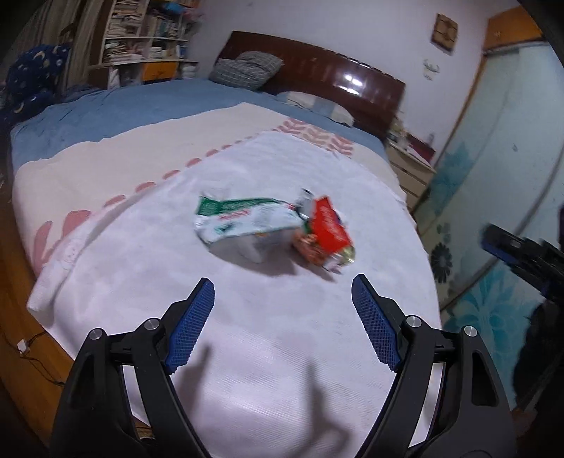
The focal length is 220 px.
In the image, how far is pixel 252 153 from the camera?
55.3 centimetres

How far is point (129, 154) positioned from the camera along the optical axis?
38.5 centimetres

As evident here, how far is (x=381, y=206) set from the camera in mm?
493

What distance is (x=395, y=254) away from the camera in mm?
366

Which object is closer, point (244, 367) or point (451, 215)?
point (244, 367)

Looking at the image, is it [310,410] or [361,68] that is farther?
[361,68]

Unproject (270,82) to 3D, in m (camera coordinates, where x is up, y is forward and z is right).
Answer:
(1.331, 1.673, -0.101)

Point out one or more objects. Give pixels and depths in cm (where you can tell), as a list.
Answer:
- white towel (247, 317): 18.9 cm
- bed (106, 109)
- wooden headboard (338, 81): 155.0 cm
- red wrapper (326, 234): 25.5 cm
- bookshelf (148, 35)

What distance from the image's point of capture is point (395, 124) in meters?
1.61

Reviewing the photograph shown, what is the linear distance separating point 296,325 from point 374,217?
13.18 inches

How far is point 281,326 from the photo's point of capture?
0.634 ft

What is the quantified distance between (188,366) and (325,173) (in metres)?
0.56

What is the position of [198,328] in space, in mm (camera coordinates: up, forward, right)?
(-47, 88, -39)

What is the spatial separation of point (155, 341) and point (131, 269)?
0.16 meters

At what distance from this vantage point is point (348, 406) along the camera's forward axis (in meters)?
0.14

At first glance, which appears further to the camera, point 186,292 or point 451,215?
point 451,215

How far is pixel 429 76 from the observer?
1.29 m

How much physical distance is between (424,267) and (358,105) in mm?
1703
